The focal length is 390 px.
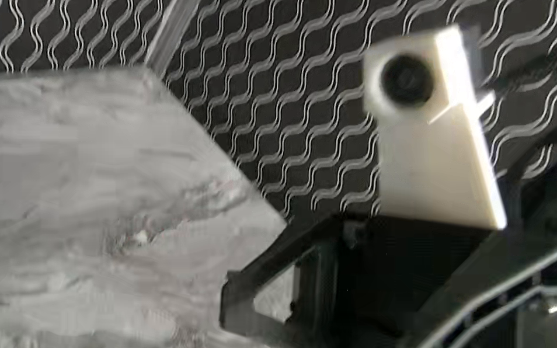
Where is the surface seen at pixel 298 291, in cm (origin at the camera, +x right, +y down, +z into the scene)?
(0.8, 5.1, 18.8)

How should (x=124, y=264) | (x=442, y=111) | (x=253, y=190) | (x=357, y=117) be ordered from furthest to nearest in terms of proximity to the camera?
(x=253, y=190) > (x=357, y=117) > (x=124, y=264) > (x=442, y=111)

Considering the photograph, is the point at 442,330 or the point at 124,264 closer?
the point at 442,330

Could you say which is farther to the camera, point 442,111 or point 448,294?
point 442,111

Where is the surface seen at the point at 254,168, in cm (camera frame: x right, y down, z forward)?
(-5.6, -1.2, 82.0)

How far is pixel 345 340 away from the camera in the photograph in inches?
7.48

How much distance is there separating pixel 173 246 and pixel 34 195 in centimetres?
19.3

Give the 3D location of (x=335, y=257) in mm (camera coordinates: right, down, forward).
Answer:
(25, 36, 192)

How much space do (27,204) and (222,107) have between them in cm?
46.2

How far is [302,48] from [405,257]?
592 millimetres

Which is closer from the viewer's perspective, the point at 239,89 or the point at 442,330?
the point at 442,330

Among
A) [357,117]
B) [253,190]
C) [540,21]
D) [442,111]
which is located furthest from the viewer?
[253,190]

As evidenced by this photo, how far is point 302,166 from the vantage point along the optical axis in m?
0.768

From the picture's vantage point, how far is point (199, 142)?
2.460 feet

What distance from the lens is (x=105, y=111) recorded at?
2.087ft

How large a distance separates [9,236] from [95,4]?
1.340 ft

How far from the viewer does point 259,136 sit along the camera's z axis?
0.799m

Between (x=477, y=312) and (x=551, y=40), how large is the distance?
0.569 meters

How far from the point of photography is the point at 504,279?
0.126m

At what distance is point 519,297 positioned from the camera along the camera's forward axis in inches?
5.00

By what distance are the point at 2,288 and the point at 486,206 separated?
1.388ft

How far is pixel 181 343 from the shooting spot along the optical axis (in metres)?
0.459

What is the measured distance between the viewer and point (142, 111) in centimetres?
70.1
